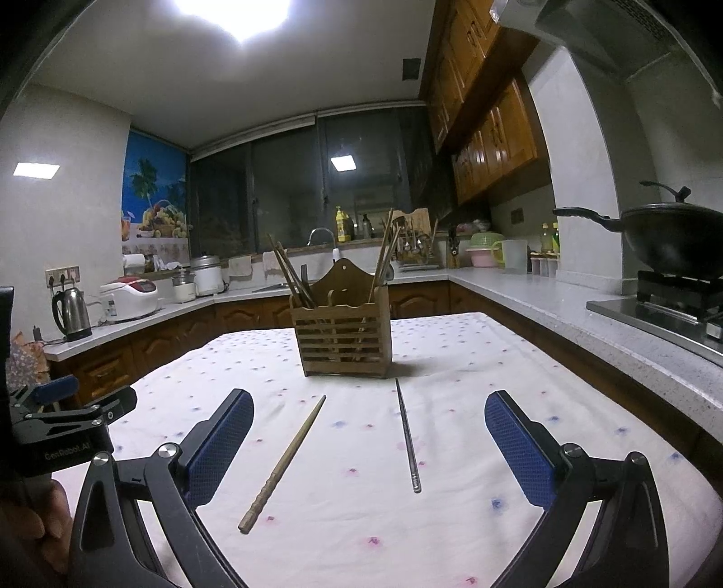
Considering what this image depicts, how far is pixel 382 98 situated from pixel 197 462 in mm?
2560

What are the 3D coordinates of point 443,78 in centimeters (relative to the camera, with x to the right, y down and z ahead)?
(46.6, -141.0, 120.8)

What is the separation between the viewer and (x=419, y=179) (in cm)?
203.5

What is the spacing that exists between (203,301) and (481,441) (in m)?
1.691

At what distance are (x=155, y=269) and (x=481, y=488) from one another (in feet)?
7.358

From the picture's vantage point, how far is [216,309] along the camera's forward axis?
158.0 cm

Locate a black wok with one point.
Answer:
(673, 238)

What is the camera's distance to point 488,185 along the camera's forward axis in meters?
1.294

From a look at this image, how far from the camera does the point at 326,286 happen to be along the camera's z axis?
479mm

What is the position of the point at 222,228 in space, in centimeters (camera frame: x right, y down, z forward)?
(-133.3, -75.6, 223.0)

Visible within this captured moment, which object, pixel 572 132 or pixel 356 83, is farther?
pixel 356 83

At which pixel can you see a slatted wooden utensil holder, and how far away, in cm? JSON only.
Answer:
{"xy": [342, 337], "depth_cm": 42.2}

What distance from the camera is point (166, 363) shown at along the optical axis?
3.643 ft

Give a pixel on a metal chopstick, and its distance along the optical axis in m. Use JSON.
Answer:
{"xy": [408, 441], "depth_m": 0.257}

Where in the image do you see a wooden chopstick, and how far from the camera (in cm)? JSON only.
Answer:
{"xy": [285, 464], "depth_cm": 23.4}

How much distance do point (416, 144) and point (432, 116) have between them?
0.972 ft

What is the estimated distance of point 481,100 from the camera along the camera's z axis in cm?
98.5

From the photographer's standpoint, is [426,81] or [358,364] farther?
[426,81]

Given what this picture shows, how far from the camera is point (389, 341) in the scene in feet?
1.481

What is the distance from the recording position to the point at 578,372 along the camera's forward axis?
1.105 ft

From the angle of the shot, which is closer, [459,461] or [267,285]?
[459,461]
